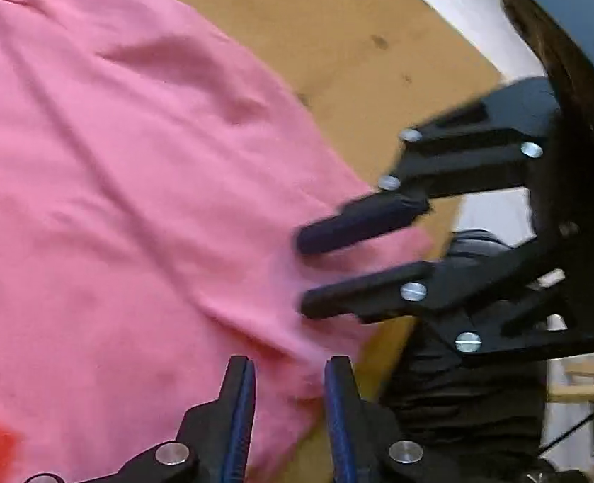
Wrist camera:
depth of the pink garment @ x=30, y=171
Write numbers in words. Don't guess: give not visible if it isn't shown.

Fifteen centimetres

